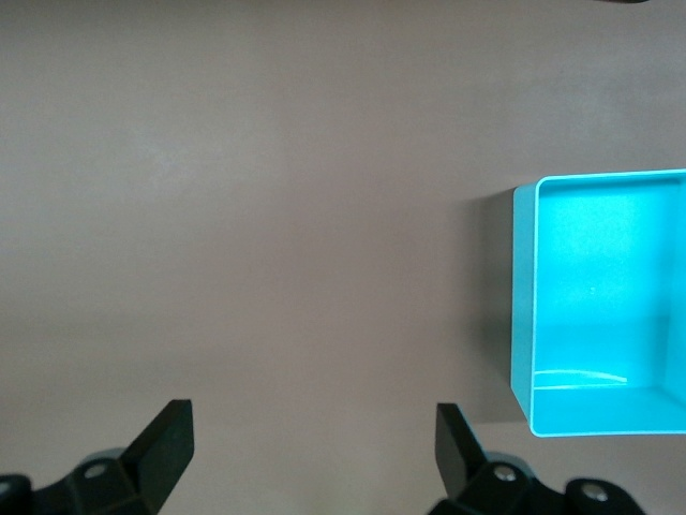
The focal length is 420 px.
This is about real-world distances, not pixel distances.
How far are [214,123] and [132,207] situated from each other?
17.1cm

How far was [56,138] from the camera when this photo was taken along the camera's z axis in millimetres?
584

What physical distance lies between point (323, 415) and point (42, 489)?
1.830ft

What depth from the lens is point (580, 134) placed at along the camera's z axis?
1.804 ft

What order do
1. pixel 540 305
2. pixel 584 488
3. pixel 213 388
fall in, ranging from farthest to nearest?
1. pixel 213 388
2. pixel 540 305
3. pixel 584 488

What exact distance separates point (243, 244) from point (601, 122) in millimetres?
514

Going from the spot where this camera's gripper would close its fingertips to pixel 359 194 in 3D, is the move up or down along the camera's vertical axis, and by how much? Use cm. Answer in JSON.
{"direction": "up", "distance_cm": 14.9}

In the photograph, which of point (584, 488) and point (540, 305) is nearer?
point (584, 488)

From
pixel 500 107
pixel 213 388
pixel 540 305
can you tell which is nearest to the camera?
pixel 500 107

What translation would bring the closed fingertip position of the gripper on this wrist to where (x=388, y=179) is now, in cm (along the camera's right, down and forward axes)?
(7.0, -16.9, 40.8)

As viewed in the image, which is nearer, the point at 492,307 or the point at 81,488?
the point at 81,488

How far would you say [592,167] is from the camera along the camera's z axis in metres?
0.556

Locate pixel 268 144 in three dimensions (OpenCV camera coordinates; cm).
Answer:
(-10.6, -15.8, 57.2)

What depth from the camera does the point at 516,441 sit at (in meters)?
0.621

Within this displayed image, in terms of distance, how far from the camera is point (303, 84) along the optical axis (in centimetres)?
55.7

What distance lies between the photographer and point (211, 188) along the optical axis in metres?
0.585

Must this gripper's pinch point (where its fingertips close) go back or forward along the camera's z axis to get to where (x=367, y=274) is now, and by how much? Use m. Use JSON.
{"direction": "forward", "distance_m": 0.429}

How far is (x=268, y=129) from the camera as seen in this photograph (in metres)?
0.569

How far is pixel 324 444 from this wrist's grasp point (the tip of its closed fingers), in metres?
0.525

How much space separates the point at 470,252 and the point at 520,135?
17.0 centimetres

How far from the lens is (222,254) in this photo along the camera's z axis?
599 millimetres

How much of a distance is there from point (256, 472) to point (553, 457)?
1.500ft

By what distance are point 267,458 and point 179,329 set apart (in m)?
0.243

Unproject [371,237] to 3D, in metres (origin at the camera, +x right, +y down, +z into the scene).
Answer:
(0.036, -0.030, 0.585)

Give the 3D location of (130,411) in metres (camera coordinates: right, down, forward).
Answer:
(-0.337, 0.238, 0.644)

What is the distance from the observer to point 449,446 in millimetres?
128

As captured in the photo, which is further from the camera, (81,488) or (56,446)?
(56,446)
